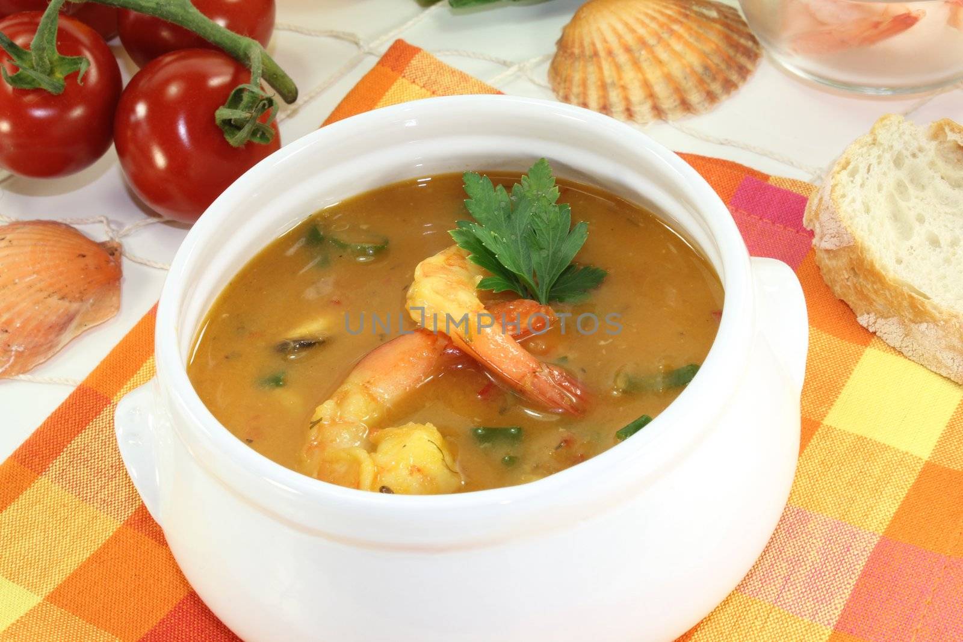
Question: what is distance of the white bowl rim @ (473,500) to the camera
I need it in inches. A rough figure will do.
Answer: 11 in

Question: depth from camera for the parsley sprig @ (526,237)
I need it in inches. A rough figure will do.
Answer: 14 in

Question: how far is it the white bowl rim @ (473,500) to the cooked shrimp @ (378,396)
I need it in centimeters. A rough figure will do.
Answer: 5 cm

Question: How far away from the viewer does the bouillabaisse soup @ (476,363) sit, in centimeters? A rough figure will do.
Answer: 34 cm

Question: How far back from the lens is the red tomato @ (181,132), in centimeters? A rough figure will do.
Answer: 43 cm

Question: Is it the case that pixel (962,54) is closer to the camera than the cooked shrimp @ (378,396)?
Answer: Nope

